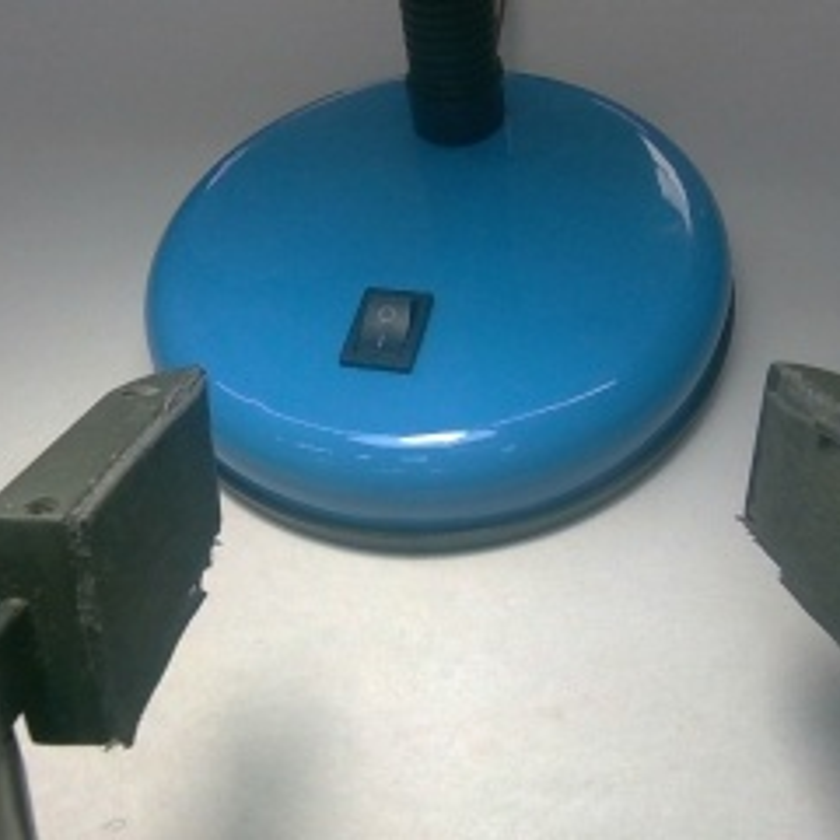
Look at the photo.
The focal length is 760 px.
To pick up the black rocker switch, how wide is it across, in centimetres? 1.4 cm
